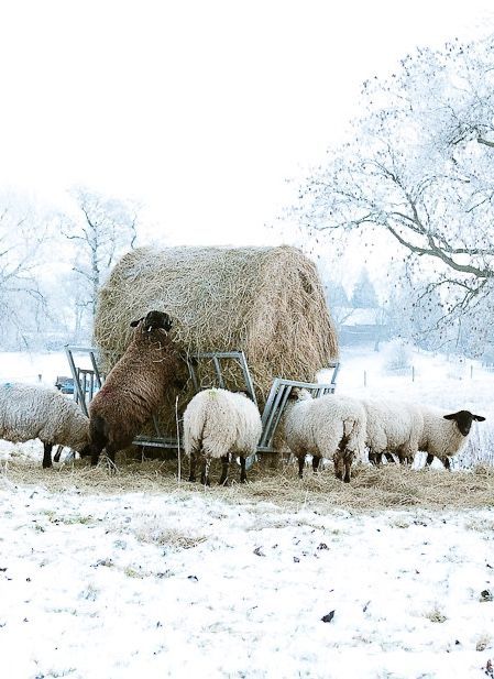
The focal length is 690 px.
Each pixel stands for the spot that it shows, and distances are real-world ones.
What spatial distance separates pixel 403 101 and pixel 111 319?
871 cm

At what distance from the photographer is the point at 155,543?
5.47 metres

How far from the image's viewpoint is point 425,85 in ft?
49.6

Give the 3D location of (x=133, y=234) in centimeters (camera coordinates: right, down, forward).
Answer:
(-530, -489, 3250)

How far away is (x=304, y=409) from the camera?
32.6ft

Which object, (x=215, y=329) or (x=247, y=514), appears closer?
(x=247, y=514)

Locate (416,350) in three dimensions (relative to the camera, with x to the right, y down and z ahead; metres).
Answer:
(10.80, 0.70, 44.28)

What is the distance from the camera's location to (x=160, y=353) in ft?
33.5

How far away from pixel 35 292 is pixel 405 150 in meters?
19.2

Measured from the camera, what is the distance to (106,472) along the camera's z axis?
951 centimetres

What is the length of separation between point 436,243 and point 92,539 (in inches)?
502

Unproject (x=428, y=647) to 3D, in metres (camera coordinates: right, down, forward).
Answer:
(0.96, 1.63, 3.67)

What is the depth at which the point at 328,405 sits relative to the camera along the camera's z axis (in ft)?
30.9

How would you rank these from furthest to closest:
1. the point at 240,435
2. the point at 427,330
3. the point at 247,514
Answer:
the point at 427,330, the point at 240,435, the point at 247,514

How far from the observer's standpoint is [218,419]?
28.7 ft

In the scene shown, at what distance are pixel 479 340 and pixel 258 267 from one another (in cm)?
742

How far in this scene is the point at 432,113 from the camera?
1505 centimetres

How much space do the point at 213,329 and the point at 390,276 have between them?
8.45 m

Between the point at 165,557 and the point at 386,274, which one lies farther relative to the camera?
the point at 386,274

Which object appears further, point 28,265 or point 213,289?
point 28,265

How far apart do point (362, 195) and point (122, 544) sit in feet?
39.8

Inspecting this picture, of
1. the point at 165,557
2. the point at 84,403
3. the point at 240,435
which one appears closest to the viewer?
the point at 165,557

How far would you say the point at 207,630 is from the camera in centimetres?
382
